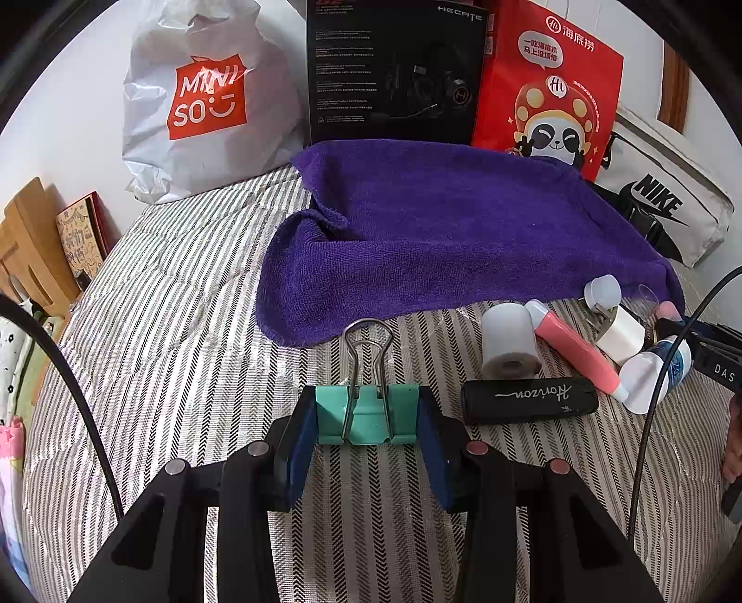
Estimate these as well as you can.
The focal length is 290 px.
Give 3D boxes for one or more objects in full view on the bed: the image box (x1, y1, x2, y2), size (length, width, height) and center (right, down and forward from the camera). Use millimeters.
white paper roll: [482, 303, 542, 379], [31, 28, 26], [67, 22, 128] mm

